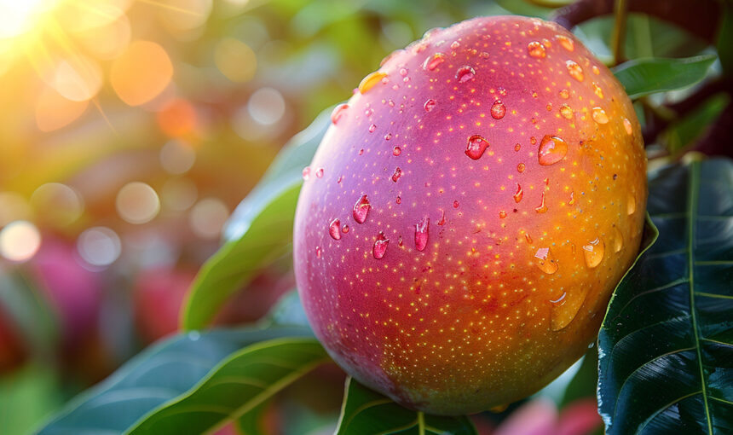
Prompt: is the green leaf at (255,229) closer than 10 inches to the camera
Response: no

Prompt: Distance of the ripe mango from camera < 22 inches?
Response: yes

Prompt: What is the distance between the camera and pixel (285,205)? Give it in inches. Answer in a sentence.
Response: I'd estimate 11.9 inches.

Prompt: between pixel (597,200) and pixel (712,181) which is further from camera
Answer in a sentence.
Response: Pixel (712,181) is farther.

